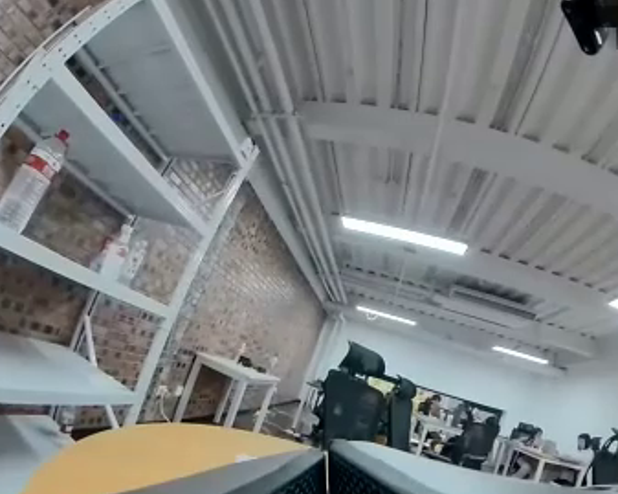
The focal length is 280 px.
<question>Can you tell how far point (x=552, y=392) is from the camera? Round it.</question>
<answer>It's roughly 3.35 m from the lens.</answer>
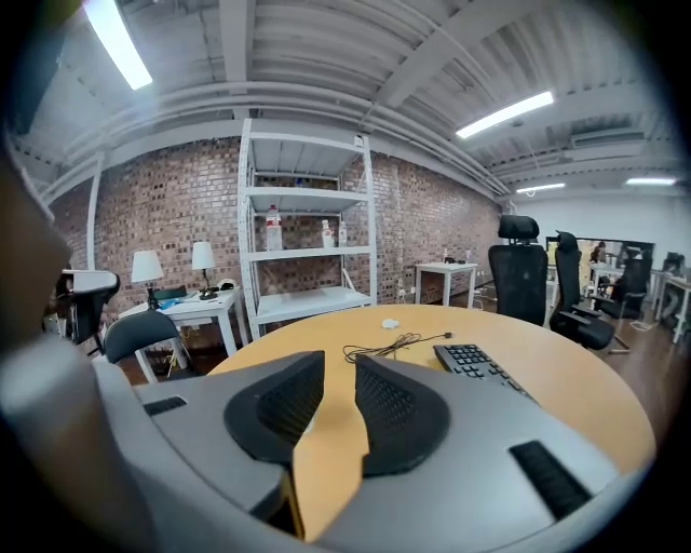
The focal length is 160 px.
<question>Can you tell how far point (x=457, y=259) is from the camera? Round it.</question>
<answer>It's roughly 2.63 m from the lens.</answer>
